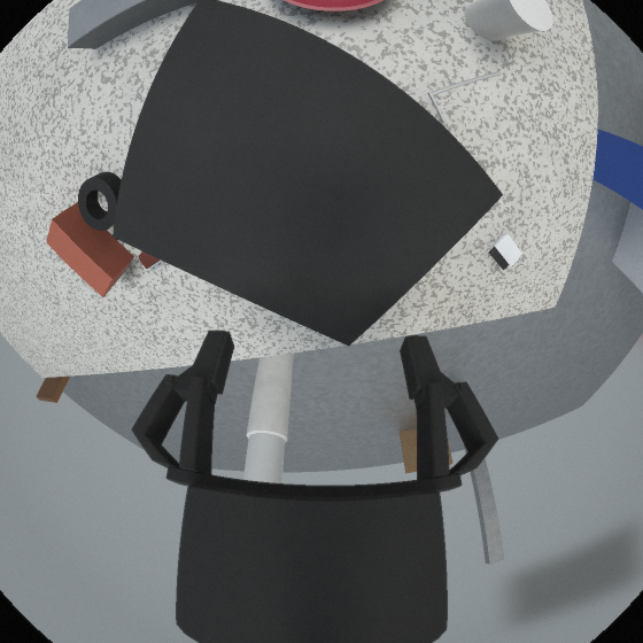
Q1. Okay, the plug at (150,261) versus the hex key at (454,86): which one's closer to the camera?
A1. hex key

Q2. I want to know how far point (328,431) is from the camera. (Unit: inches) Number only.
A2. 104.3

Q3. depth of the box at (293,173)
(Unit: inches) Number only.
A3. 5.6

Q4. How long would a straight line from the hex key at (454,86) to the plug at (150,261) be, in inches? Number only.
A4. 12.5

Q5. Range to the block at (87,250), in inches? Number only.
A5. 6.9

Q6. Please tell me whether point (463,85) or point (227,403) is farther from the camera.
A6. point (227,403)

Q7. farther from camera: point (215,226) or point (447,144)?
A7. point (215,226)

